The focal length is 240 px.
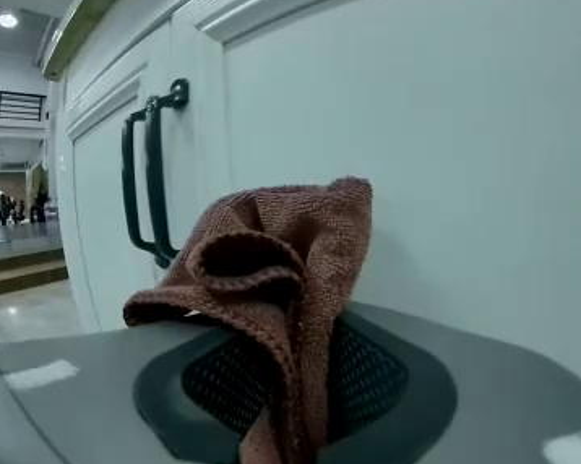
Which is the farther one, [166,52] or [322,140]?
[166,52]

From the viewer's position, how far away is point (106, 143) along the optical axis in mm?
211

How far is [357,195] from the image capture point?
0.09m

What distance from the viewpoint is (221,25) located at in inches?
4.31

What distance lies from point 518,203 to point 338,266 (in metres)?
0.07

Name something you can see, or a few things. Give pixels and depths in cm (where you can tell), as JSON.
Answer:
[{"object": "cloth", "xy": [270, 289]}, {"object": "door panel", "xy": [474, 143], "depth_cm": 7.2}]

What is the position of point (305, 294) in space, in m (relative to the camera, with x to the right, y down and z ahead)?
(0.005, 0.022, 0.089)

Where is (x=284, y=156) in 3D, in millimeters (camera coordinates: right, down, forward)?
(-3, -35, 112)

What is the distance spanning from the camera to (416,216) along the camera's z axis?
0.09 metres

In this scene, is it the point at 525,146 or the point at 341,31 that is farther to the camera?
the point at 341,31

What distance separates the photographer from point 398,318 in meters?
0.09

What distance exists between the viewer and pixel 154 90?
151mm

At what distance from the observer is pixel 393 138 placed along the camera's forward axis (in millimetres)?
86

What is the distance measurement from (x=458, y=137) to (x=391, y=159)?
0.03 meters

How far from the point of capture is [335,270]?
0.09m

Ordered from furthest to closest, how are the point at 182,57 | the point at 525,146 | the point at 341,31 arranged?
the point at 182,57, the point at 341,31, the point at 525,146

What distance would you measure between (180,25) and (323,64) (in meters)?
0.12

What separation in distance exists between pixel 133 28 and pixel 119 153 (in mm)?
117
